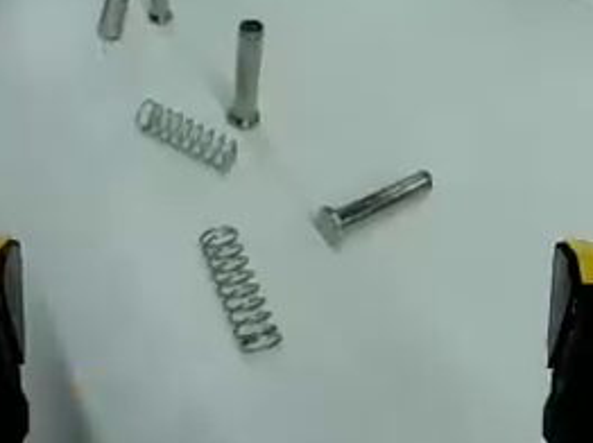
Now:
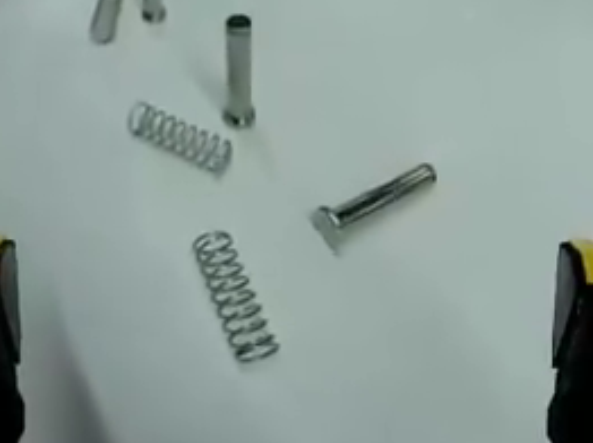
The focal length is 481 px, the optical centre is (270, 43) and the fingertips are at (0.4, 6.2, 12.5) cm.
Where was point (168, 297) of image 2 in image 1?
[172, 289]
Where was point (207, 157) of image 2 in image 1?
[213, 154]
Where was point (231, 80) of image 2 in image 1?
[240, 82]
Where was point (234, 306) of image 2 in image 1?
[239, 298]
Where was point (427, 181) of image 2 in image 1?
[423, 188]
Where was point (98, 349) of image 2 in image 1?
[95, 341]
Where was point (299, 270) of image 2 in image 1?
[301, 267]
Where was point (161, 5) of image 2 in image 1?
[168, 8]
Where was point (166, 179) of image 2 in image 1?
[171, 175]
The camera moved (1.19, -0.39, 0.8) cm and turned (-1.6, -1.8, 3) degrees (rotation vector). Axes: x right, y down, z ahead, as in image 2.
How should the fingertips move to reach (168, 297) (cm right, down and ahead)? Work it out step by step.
In image 1: (172, 289)
Lens distortion: too large to triangulate
Depth ≈ 16.0 cm
Right of the camera ≈ -3.8 cm
Down from the camera ≈ 9.6 cm
From the fingertips = (right, down, depth) − fingertips = (-3.8, 9.6, 16.0) − (0.4, 6.2, 12.5) = (-4.2, 3.4, 3.5) cm
Would the fingertips close on that exact spot? no
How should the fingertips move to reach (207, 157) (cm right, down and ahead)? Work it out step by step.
In image 1: (213, 154)
Lens distortion: small
With the camera's turn undone = (213, 154) rotated by (1.6, 1.8, -3) degrees = (234, 142)
Parallax in x = 234 − 207 = 27 px
Pixels from centre = 234 − 270 = -36 px
Depth = (focal length × move right − pixels from centre × move ahead) ÷ parallax = (481 × 1.19 − (-36) × 0.8) ÷ 27 = (572.39 − (-28.8)) ÷ 27 = 601.19 ÷ 27 = 22.3 cm
Right of the camera = (x − centre x) × depth ÷ focal length = (207 − 270) × 22.3 ÷ 481 = -2.9 cm
Down from the camera = (y − centre y) × depth ÷ focal length = (157 − 43) × 22.3 ÷ 481 = 5.3 cm
From the fingertips = (right, down, depth) − fingertips = (-2.9, 5.3, 22.3) − (0.4, 6.2, 12.5) = (-3.3, -0.9, 9.8) cm
Would the fingertips close on that exact spot? no
